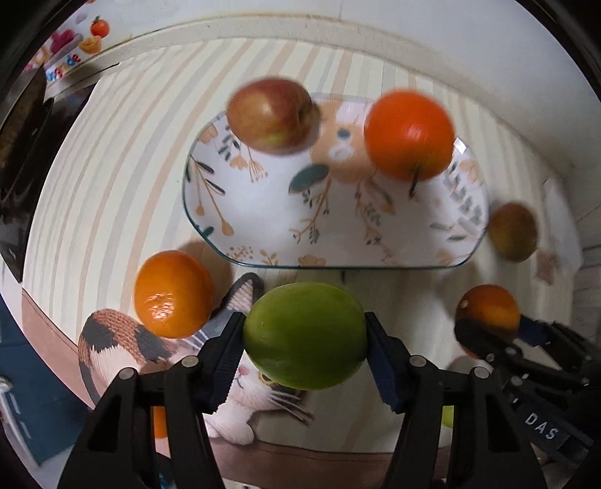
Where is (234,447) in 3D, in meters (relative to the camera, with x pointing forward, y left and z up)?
(0.154, 0.064, -0.181)

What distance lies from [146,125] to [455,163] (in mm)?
348

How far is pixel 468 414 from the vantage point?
48 millimetres

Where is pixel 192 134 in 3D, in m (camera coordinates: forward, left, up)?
(0.194, 0.114, 0.125)

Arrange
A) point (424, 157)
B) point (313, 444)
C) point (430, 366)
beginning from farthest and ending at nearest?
point (313, 444) > point (424, 157) > point (430, 366)

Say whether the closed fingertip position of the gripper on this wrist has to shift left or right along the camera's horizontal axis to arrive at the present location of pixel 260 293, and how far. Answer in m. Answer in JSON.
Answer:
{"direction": "left", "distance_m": 0.033}

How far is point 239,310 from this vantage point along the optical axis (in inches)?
6.85

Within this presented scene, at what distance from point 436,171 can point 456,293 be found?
118mm

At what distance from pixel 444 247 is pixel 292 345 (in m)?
0.158

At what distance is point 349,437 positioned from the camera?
0.161 m

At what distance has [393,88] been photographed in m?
0.214

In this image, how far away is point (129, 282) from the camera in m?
0.172

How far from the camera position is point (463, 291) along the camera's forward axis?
0.184 metres

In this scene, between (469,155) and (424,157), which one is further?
(469,155)

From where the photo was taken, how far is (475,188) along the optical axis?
174mm

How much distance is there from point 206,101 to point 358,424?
1.202 feet

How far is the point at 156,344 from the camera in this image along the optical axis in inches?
6.51

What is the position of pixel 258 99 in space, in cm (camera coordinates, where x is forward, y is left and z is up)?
(12.4, 2.9, 10.3)

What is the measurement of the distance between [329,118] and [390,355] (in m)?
0.198

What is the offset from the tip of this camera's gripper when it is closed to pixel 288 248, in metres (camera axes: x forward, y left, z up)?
(0.035, 0.010, 0.040)

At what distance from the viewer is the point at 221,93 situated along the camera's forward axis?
0.203 metres

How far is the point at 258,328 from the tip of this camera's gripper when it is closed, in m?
0.038

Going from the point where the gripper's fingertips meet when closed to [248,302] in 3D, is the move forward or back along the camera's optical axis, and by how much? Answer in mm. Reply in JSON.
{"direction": "forward", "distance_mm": 45}

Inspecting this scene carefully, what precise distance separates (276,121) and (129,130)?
0.721 ft

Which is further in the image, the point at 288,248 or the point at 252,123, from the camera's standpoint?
the point at 288,248

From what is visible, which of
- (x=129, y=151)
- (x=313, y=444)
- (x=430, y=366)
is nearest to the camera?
(x=430, y=366)

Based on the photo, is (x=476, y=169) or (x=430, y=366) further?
(x=476, y=169)
